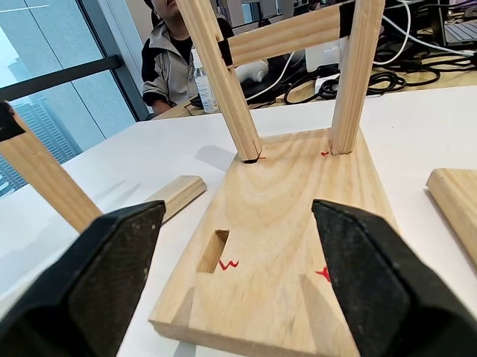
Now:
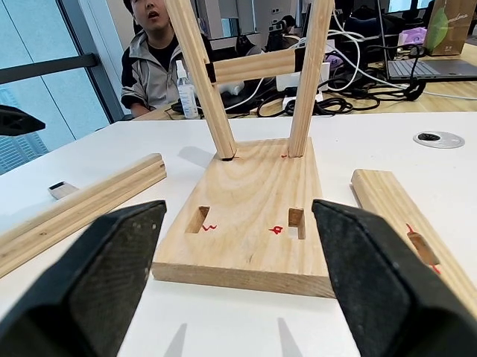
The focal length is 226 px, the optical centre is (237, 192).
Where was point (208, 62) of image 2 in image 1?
[221, 39]
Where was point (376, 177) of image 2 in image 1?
[469, 180]
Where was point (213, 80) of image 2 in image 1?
[229, 62]
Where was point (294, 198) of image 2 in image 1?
hidden
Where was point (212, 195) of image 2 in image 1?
[233, 214]
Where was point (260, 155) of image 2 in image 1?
[292, 154]
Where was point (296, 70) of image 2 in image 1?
[341, 35]
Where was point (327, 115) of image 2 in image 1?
[374, 95]
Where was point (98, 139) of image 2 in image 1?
[118, 142]
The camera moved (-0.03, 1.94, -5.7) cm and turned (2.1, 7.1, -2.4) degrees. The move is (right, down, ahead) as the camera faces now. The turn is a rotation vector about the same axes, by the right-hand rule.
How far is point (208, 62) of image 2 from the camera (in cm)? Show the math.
Match in image 1: (221, 39)
Lens distortion: small
Without the rotation = (221, 39) rotated by (-2.1, -7.1, 2.4) degrees = (199, 48)
Shift in y = 48 - 62 = -14 px
Pixels from centre = 48 - 192 = -144 px
Depth = (focal length · move down - pixels from centre · move ahead) / shift = (226 · 1.94 - (-144) · (-5.7)) / (-14) = (438.44 - 820.8) / (-14) = -382.36 / (-14) = 27.3 cm
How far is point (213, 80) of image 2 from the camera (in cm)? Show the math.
Match in image 1: (229, 62)
Lens distortion: small
Without the rotation = (229, 62) rotated by (-2.1, -7.1, 2.4) degrees = (206, 71)
Shift in y = 71 - 80 = -9 px, too small to triangulate
Estimated depth ≈ 27.5 cm
